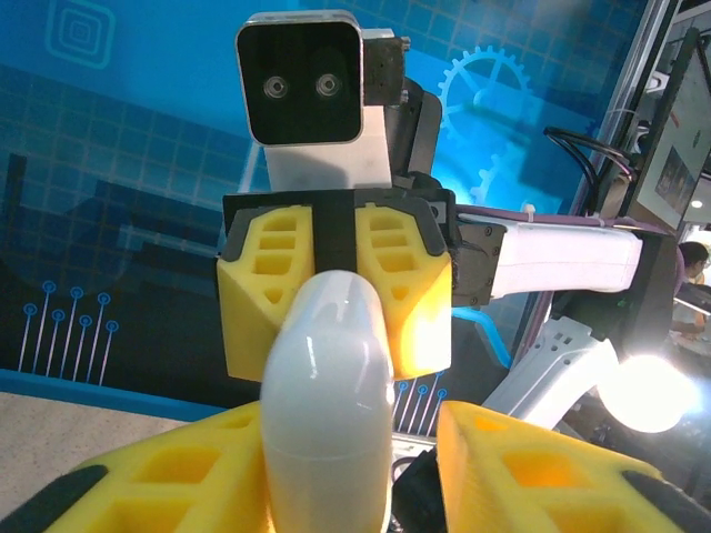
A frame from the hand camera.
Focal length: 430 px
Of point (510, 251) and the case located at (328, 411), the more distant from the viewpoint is point (510, 251).
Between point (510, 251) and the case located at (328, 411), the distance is 27.3 cm.
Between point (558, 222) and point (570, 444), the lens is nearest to point (570, 444).
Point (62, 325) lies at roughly 62.1 cm from the camera.
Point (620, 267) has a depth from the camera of 37.7 cm.
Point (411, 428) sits 74.6 cm from the camera.
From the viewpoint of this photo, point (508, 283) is 31.7 cm away.
